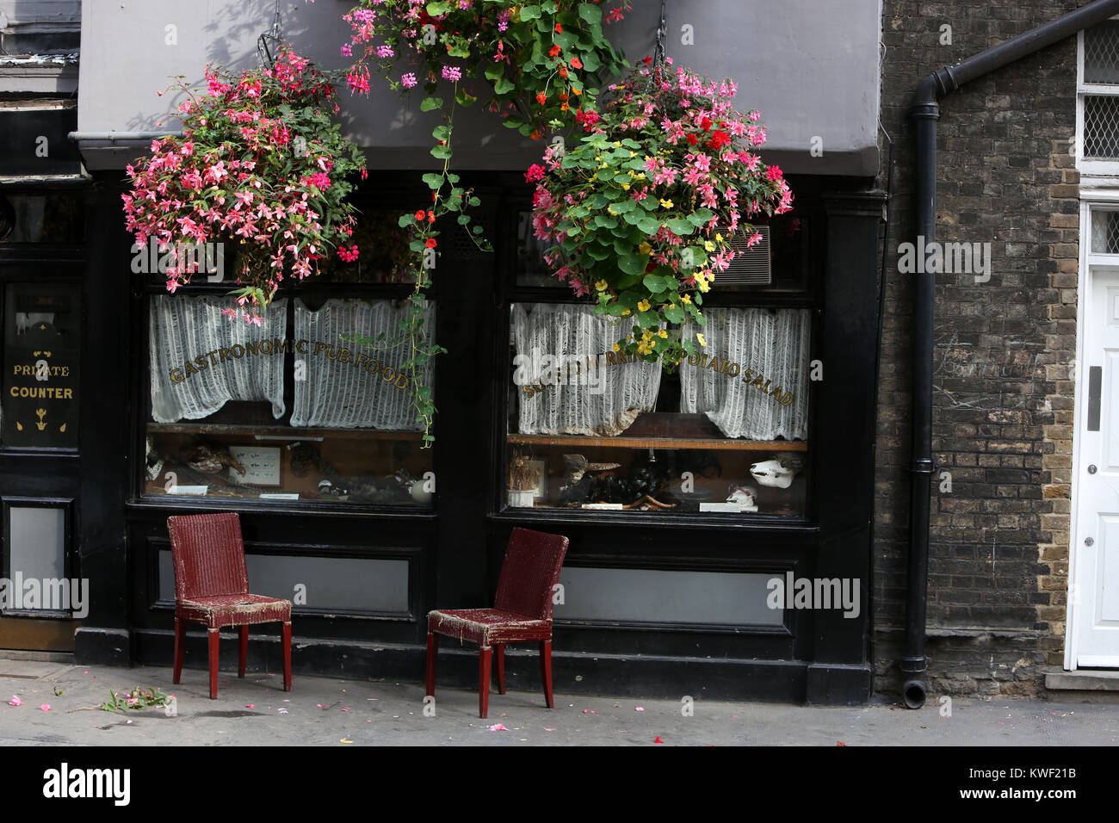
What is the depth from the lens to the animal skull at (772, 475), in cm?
698.4
